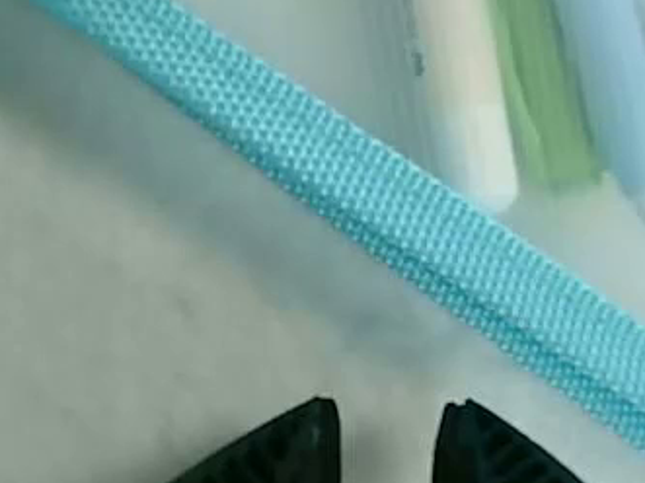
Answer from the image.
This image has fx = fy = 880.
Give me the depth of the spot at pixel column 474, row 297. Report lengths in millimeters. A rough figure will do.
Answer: 142 mm.
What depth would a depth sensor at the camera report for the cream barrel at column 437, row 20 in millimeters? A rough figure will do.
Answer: 146 mm.
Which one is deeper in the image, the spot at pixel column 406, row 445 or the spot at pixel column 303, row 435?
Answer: The spot at pixel column 406, row 445.
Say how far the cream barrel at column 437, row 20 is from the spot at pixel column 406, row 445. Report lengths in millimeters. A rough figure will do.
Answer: 72 mm.
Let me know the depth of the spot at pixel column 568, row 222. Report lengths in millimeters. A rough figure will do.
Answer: 154 mm.
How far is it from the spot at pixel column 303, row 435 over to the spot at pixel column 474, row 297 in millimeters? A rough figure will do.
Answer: 38 mm.
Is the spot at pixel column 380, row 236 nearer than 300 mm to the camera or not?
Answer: Yes.
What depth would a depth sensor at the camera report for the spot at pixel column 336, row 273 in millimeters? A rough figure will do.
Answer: 152 mm.
